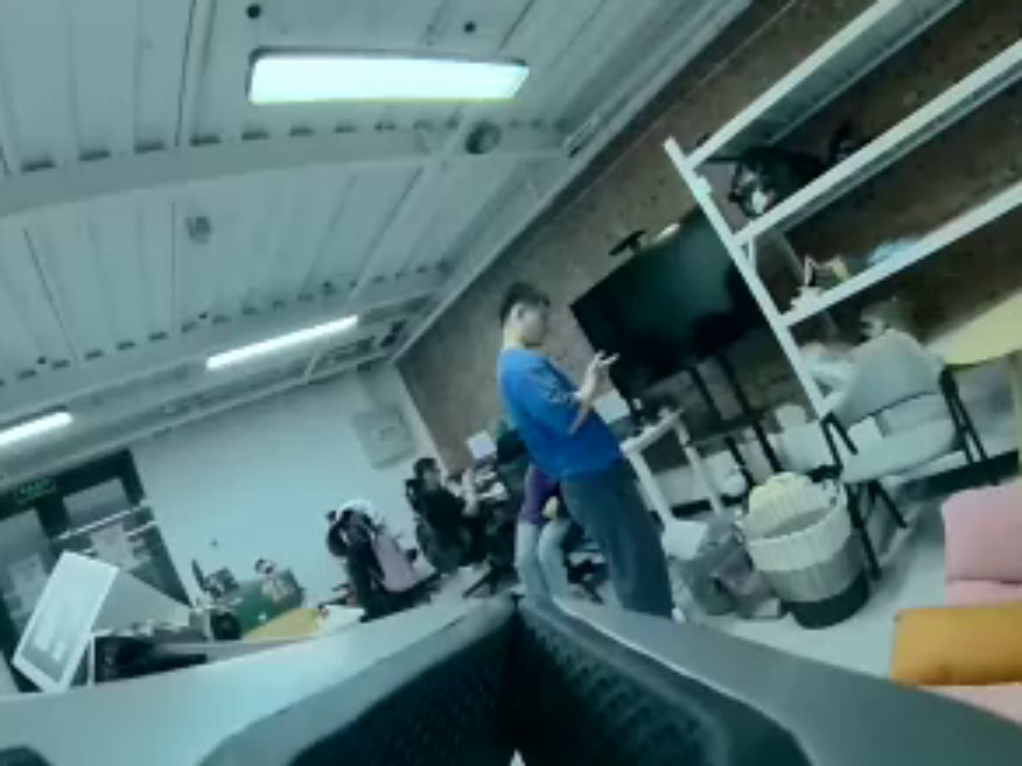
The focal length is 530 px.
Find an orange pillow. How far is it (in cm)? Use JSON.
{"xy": [971, 652], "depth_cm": 61.1}
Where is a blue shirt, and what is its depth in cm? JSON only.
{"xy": [537, 389], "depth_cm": 183.8}
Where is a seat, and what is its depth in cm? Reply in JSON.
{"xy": [901, 389], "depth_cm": 185.7}
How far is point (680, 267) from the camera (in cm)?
286.4
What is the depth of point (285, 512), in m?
5.084
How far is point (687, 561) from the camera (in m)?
2.218
